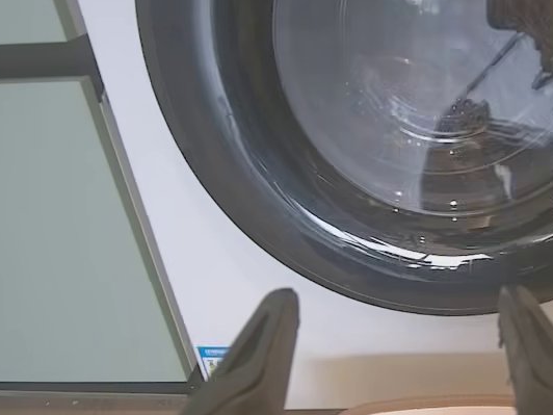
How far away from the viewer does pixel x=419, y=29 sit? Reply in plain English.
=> As far as I can tell, pixel x=419, y=29 is 420 mm from the camera.
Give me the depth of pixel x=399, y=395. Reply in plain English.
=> Along the camera's viewing axis, pixel x=399, y=395 is 635 mm out.
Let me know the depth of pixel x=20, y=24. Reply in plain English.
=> Pixel x=20, y=24 sits 477 mm from the camera.
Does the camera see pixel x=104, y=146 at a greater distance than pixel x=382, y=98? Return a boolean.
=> true
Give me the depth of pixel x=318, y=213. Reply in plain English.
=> Pixel x=318, y=213 sits 485 mm from the camera.
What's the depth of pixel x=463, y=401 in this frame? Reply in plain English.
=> The z-distance from the camera to pixel x=463, y=401 is 503 mm.
